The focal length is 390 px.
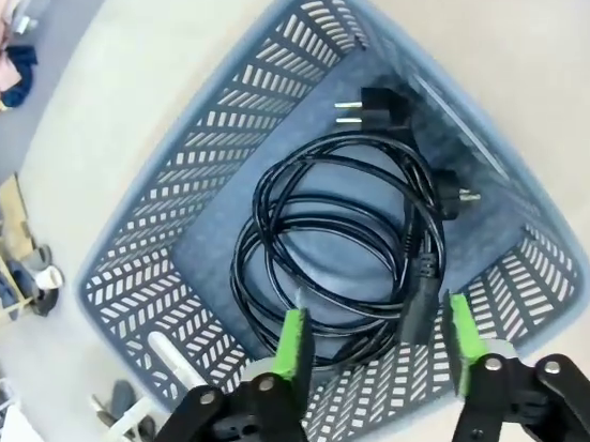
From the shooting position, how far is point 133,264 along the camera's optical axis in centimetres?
34.1

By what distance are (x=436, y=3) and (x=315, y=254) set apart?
23.2cm

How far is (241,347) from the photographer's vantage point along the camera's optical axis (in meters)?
0.38

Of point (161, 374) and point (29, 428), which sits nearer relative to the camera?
point (161, 374)

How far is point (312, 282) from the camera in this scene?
1.065 feet

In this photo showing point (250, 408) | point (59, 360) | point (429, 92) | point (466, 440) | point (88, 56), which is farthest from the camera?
point (59, 360)

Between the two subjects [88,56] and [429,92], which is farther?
[88,56]

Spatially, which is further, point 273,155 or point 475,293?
point 273,155

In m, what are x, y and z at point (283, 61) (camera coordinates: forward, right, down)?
(0.228, -0.007, -0.099)

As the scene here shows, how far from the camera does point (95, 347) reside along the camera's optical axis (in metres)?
1.95

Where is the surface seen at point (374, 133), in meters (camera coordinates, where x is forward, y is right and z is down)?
(0.255, 0.054, -0.059)

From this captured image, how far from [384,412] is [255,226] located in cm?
18.5

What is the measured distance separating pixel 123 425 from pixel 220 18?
5.150 ft

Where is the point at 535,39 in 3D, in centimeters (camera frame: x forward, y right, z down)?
(23.4, 18.5, -13.8)

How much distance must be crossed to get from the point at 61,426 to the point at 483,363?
3.59 metres

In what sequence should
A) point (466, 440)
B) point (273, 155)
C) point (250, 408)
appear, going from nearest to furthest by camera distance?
point (466, 440)
point (250, 408)
point (273, 155)

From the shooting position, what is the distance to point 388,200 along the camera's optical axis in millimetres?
302

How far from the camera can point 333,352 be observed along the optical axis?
1.137 ft

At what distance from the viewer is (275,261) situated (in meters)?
0.33

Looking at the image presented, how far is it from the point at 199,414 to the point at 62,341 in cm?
262.0

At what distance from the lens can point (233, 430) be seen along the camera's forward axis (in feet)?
0.29

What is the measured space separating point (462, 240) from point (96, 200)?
1783 mm

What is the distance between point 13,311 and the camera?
2045mm
